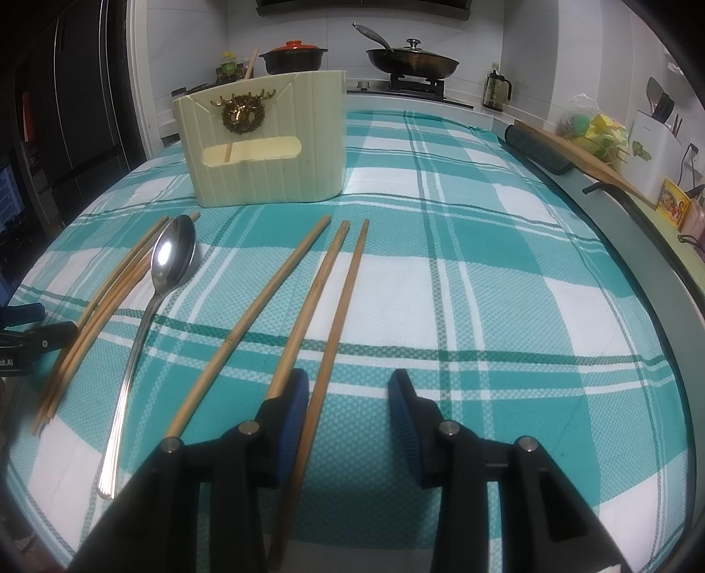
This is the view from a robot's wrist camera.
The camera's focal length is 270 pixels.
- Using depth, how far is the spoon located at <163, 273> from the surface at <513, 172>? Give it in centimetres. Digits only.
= 48.4
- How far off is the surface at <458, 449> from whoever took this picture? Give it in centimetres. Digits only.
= 6.3
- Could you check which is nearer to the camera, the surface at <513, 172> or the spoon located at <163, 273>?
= spoon located at <163, 273>
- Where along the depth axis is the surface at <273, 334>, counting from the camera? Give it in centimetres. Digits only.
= 14.4
